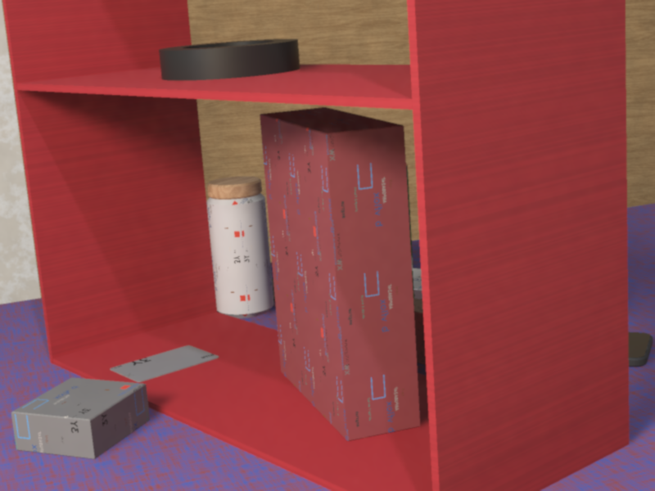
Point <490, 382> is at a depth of sixty-eight centimetres.
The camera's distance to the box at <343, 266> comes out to seventy-eight centimetres.
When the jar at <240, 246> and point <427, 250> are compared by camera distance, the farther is the jar at <240, 246>.
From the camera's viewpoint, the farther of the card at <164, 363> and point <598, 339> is the card at <164, 363>.
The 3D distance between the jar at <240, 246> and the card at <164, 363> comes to eighteen centimetres.
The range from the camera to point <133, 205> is one hundred nine centimetres.
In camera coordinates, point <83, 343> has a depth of one hundred seven centimetres.
